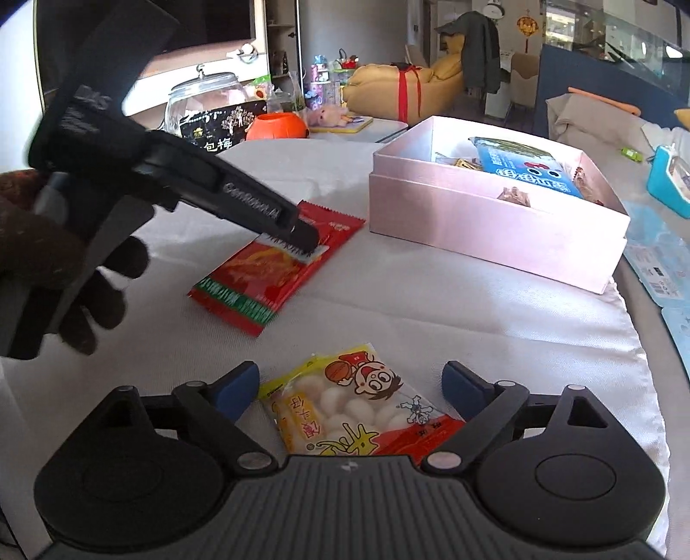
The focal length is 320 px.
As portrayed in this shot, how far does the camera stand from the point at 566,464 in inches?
1.83

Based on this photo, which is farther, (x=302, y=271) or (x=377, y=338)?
(x=302, y=271)

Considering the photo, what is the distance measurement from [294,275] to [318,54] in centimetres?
355.0

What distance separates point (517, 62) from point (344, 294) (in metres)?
3.182

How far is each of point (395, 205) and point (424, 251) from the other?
0.041 m

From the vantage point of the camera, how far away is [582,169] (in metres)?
0.259

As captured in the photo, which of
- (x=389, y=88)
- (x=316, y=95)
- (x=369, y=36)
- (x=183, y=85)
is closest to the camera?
(x=183, y=85)

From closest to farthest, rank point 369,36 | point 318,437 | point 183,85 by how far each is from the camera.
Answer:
point 318,437 → point 183,85 → point 369,36

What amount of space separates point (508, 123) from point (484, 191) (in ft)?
11.734

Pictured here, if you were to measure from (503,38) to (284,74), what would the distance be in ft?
11.332

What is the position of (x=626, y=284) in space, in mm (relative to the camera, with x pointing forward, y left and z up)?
(358, -425, 9)

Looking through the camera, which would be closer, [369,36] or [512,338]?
[512,338]

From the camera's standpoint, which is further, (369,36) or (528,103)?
(369,36)

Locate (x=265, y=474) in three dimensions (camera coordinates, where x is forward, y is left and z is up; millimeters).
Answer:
(53, 16, -35)

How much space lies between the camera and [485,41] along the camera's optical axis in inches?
49.85

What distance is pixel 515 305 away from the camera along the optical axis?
192 millimetres

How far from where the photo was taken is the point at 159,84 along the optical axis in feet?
4.719

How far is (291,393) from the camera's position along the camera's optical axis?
136mm

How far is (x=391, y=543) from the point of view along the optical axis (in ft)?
0.118

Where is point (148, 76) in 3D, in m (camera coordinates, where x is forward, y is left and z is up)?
(1.353, 1.243, 1.326)

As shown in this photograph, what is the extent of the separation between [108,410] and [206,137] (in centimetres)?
83.8

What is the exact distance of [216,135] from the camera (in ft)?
2.358

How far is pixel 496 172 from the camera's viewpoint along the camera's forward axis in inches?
8.56
